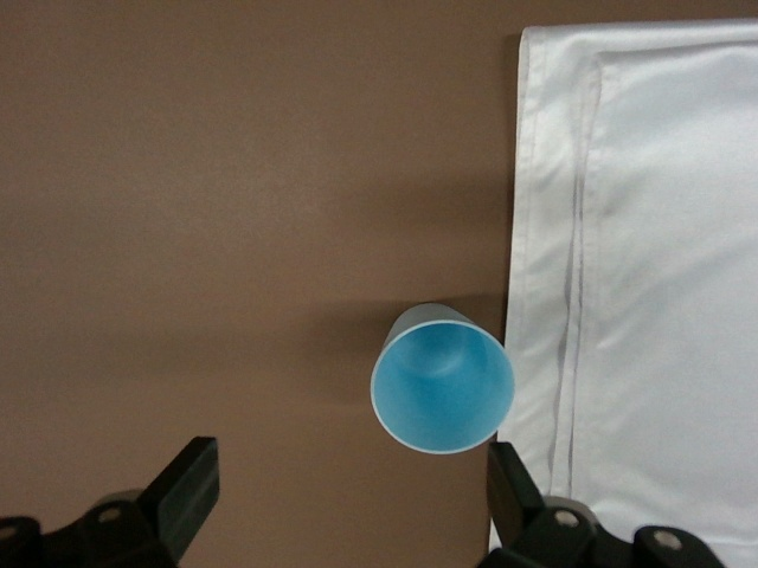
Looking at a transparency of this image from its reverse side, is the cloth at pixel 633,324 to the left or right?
Left.
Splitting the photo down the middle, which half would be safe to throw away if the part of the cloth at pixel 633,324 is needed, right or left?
Left.
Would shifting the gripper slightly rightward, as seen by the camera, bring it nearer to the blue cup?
Yes.
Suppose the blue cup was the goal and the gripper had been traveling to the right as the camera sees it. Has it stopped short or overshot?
Stopped short.
